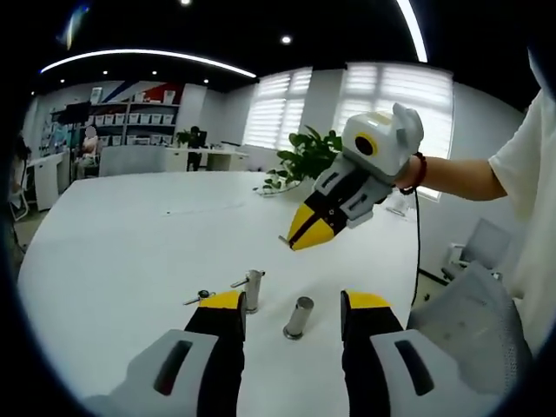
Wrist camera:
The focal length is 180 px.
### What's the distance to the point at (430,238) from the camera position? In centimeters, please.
176.7 cm from the camera.

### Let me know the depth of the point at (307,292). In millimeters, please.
The point at (307,292) sits about 289 mm away.

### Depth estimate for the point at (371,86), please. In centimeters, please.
Close to 203.9 cm.

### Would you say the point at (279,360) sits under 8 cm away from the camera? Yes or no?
no

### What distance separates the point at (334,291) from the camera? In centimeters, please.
30.2 cm from the camera.

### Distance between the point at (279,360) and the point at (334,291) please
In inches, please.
It's about 6.8 in.

